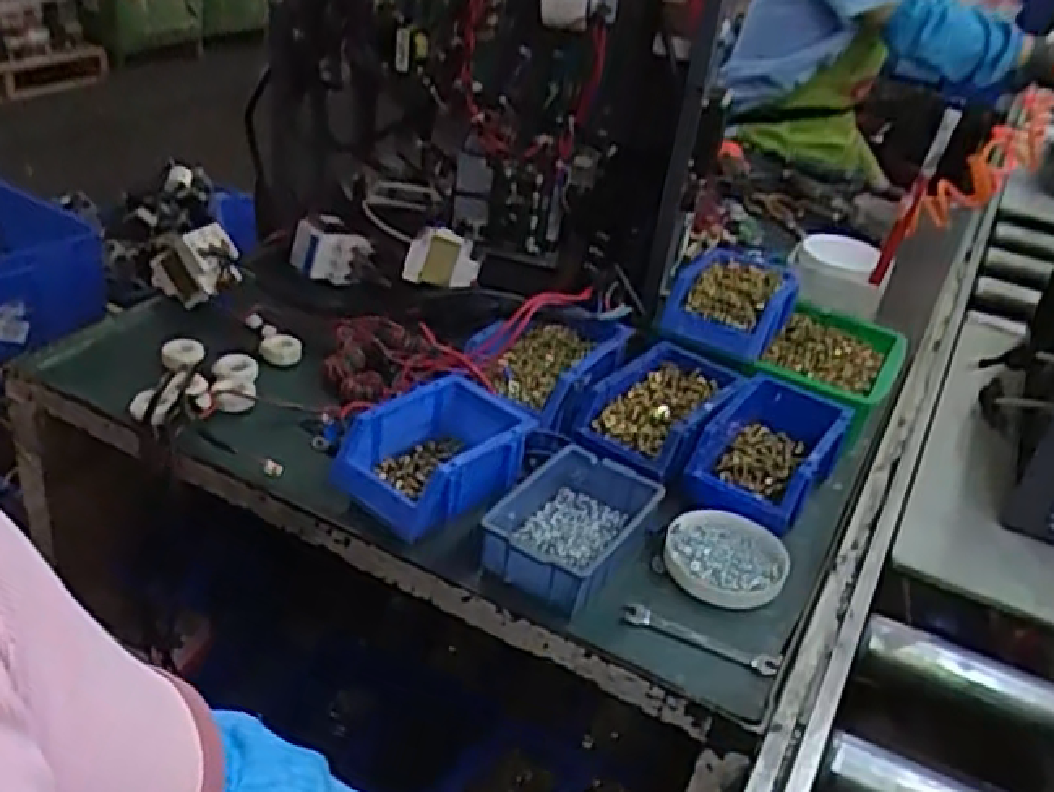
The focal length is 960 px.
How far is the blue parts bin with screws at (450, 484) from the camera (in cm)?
85.3
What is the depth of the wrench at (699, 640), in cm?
75.3
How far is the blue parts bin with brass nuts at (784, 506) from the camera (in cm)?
91.9
